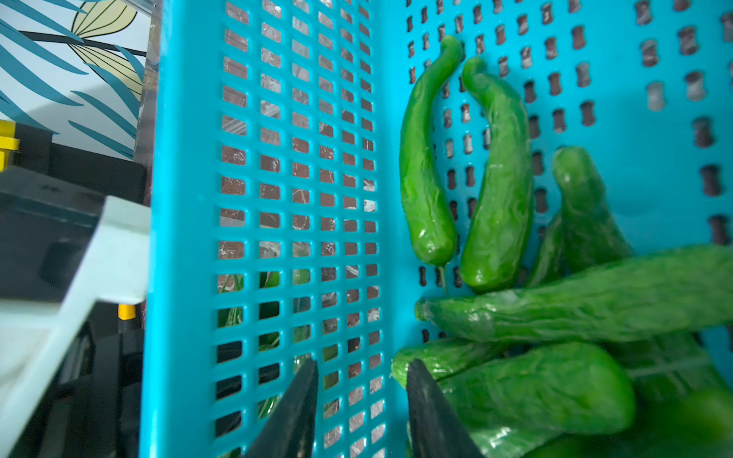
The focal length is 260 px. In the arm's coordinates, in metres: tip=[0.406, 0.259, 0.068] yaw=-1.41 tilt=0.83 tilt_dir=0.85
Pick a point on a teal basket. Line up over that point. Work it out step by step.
Teal basket: pixel (286, 81)
Going straight down, the gripper lands at: (419, 338)
Offset right in the image ≈ -0.033 m
Offset up in the image ≈ 0.114 m
Image right, in the arm's axes = (cos(yaw), sin(yaw)) = (cos(-1.41), sin(-1.41)) = (0.160, -0.987)
Image up, in the arm's axes = (-sin(yaw), cos(yaw)) = (0.987, 0.160)
Move = offset right × image right + offset up × image up = -0.033 × (0.160, -0.987) + 0.114 × (0.987, 0.160) = (0.107, 0.051) m
Goal = tip + move = (0.406, 0.259) + (0.107, 0.051) = (0.513, 0.310) m
Distance to move = √(0.107² + 0.051²) = 0.119 m
Lined up already (within 0.02 m)? 0.119 ≥ 0.02, so no
